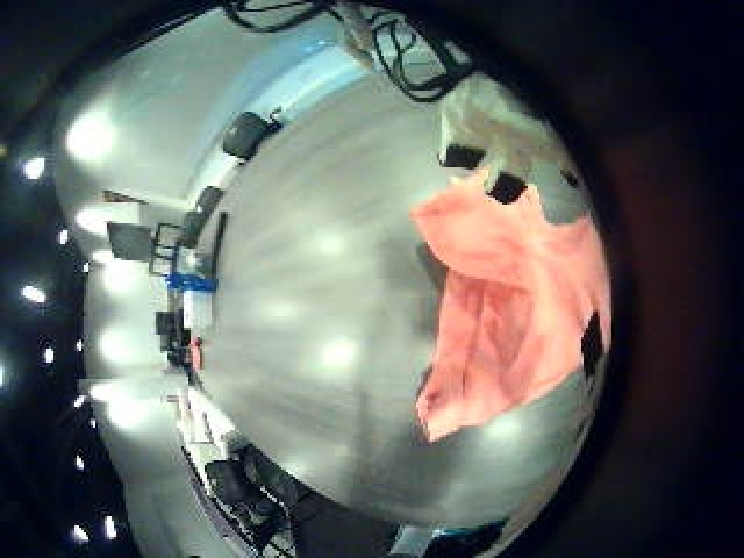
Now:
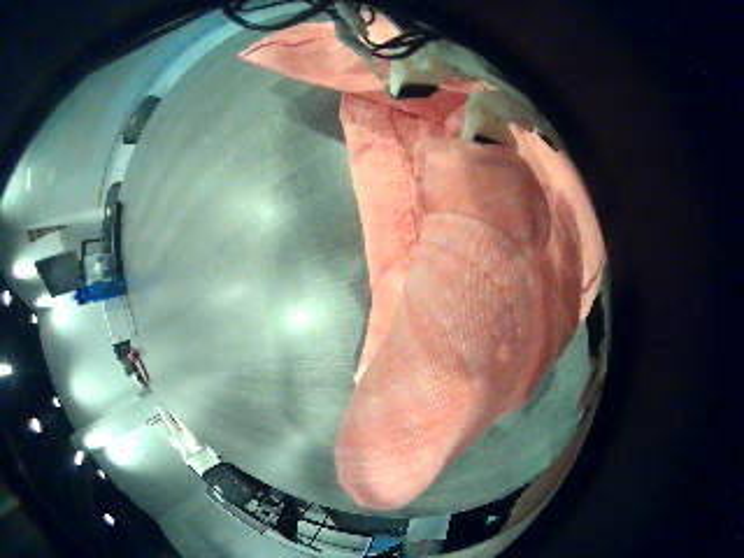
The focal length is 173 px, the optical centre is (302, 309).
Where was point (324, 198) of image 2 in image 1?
[425, 316]
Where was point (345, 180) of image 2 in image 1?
[436, 311]
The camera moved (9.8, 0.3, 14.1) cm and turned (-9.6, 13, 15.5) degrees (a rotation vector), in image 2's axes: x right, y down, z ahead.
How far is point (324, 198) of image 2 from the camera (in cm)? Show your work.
Match in image 1: (425, 316)
Lens distortion: too large to triangulate
Depth by eye ≈ 9.8 cm
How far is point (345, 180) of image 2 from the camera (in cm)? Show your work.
Match in image 1: (436, 311)
Lens distortion: too large to triangulate
Depth by eye ≈ 8.8 cm
